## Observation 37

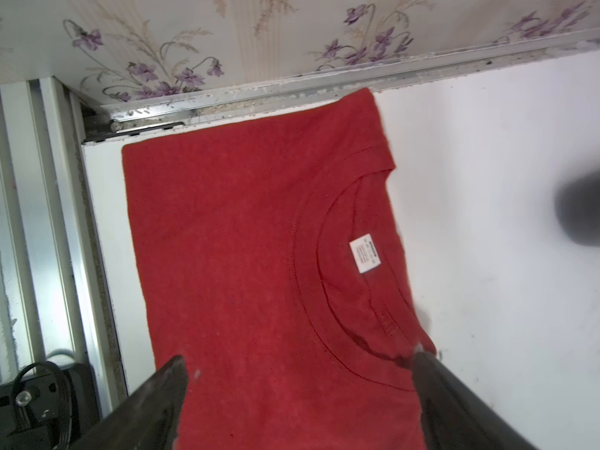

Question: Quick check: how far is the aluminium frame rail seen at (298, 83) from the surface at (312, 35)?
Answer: 5.5 cm

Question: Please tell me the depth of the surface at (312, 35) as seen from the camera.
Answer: 23.3 cm

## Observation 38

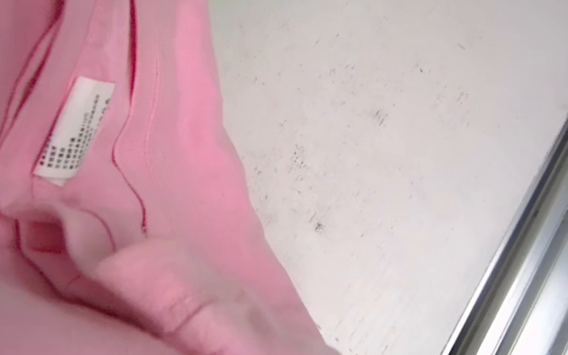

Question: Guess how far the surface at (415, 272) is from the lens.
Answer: 31.6 cm

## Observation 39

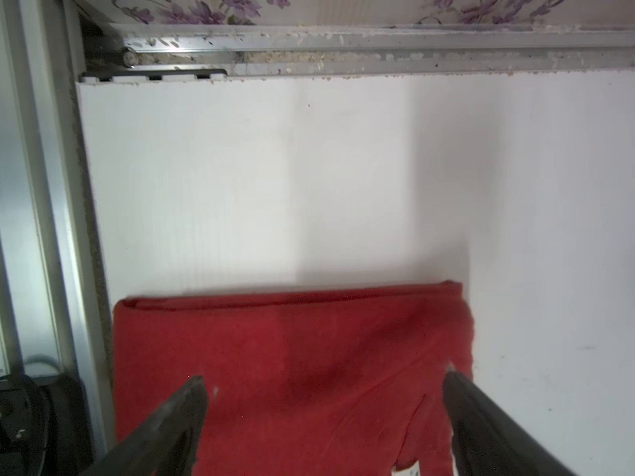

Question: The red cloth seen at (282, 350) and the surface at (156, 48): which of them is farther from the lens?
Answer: The surface at (156, 48)

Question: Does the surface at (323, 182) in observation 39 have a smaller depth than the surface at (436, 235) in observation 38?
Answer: Yes

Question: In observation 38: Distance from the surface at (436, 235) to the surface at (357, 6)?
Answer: 16.0 cm

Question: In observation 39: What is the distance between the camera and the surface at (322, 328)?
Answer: 16.3 cm

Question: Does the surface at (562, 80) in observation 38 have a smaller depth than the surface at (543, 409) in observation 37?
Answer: No

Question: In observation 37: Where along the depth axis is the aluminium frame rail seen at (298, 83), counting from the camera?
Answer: 28.4 cm

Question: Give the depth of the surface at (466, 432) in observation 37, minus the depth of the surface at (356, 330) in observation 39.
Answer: -9.7 cm

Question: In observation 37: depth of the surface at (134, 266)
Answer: 21.2 cm

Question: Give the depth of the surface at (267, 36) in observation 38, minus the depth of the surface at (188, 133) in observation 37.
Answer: 13.2 cm

